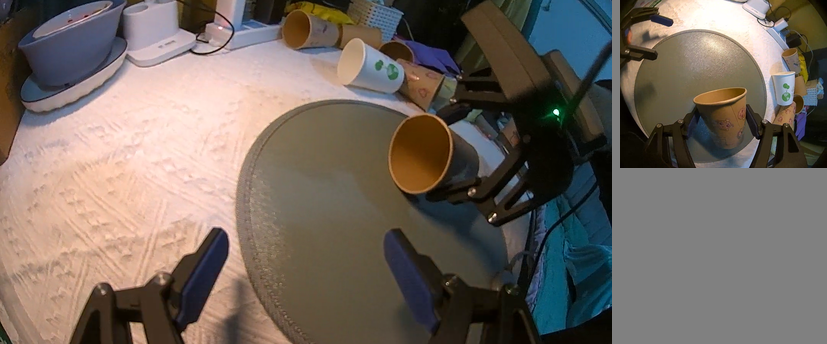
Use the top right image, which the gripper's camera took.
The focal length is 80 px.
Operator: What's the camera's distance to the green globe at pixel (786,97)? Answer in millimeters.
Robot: Estimated at 147 mm.
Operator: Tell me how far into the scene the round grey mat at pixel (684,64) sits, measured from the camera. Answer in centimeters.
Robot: That's 12.9 cm.
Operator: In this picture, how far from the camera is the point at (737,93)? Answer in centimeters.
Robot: Looks like 12.1 cm.
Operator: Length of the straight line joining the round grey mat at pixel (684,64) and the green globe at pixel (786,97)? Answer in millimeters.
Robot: It comes to 234 mm.
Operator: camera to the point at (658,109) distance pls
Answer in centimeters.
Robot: Approximately 10.8 cm.
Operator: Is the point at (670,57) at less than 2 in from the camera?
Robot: No
